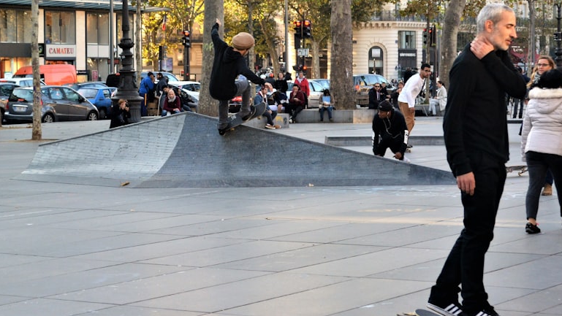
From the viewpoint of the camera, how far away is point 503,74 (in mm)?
5801

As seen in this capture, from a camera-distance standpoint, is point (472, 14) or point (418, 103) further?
point (472, 14)

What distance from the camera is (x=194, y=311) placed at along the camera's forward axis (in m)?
6.44

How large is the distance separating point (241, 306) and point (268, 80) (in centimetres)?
3380

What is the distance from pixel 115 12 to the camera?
69.8 meters

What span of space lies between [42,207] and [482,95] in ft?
24.7

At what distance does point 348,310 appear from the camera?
6.39 m

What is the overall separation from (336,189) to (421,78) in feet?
20.2

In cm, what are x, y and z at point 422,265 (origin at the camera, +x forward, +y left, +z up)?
(793, -109, -83)

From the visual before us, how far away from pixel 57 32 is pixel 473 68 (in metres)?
63.8

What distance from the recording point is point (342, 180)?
13949mm

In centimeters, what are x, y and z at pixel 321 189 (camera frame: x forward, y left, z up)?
(1371, -53, -42)

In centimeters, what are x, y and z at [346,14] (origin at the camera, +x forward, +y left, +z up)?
(3380, -214, 471)

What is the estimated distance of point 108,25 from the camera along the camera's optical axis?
7141 cm

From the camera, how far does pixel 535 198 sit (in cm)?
966

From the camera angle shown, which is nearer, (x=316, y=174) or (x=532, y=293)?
(x=532, y=293)

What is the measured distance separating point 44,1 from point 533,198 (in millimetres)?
57305

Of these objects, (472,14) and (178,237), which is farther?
(472,14)

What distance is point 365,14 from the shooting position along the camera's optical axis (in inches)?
3087

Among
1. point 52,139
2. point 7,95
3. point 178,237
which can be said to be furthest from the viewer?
point 7,95

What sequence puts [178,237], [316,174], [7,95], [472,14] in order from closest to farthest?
[178,237], [316,174], [7,95], [472,14]

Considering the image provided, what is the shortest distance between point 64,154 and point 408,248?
857 cm

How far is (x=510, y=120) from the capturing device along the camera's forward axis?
3037cm
